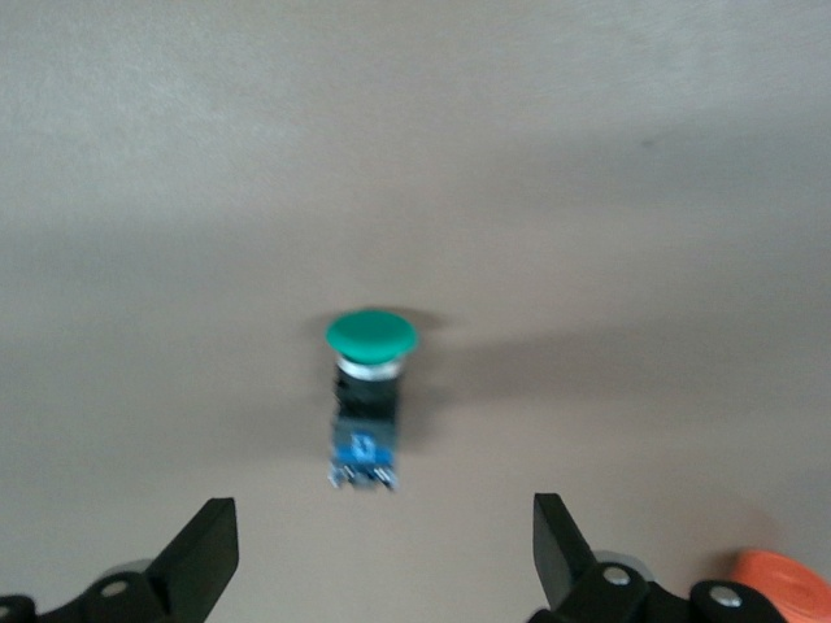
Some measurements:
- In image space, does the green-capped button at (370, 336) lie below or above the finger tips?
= above
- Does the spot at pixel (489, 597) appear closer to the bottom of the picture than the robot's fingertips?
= yes
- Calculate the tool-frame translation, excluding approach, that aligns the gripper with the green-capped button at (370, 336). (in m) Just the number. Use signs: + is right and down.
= [-0.010, -0.050]
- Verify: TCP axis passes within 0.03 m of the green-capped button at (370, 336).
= no
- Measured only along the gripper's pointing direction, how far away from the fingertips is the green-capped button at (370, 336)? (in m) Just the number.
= 0.049
